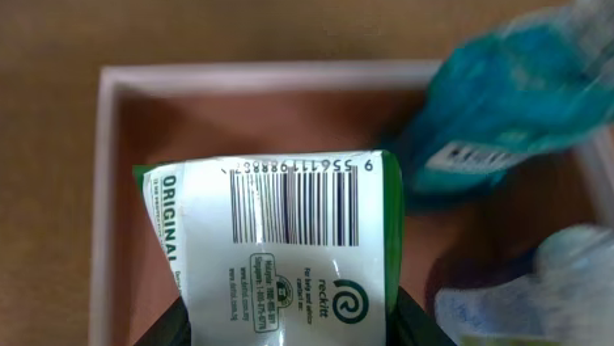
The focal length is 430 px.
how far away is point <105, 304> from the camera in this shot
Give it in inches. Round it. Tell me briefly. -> The camera sees point <105, 304> at a depth of 6in.
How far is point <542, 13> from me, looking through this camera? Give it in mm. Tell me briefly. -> The distance from the camera to point <542, 13> is 321mm.
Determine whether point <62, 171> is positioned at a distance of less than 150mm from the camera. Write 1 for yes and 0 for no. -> 0
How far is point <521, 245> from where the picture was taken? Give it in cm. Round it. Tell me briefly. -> Point <521, 245> lies at roughly 22cm from the camera.
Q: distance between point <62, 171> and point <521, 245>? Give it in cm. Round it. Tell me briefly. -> Going straight from point <62, 171> to point <521, 245> covers 25cm.
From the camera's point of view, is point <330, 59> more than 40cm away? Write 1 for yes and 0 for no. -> 0
